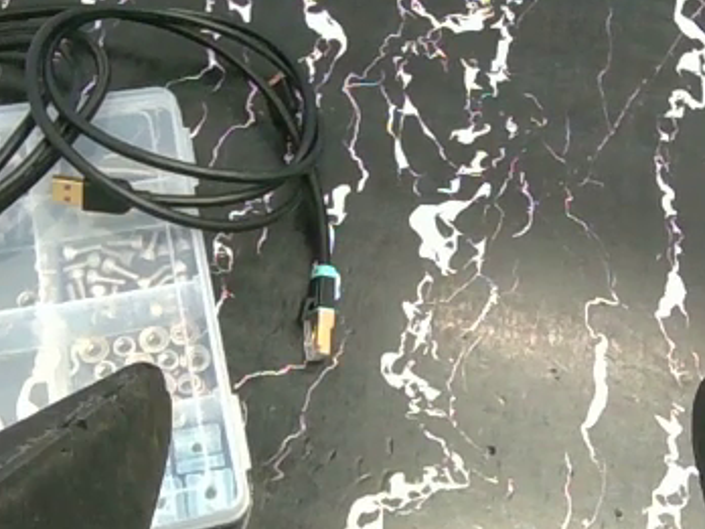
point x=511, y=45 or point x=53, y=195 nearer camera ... point x=53, y=195
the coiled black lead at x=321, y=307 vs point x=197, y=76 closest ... the coiled black lead at x=321, y=307
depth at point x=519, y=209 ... 45.1 cm
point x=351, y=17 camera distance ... 50.1 cm
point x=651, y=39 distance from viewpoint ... 51.0 cm
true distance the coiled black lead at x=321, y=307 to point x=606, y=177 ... 17.5 cm
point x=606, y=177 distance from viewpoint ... 46.3 cm
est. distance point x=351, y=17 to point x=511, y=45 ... 9.3 cm
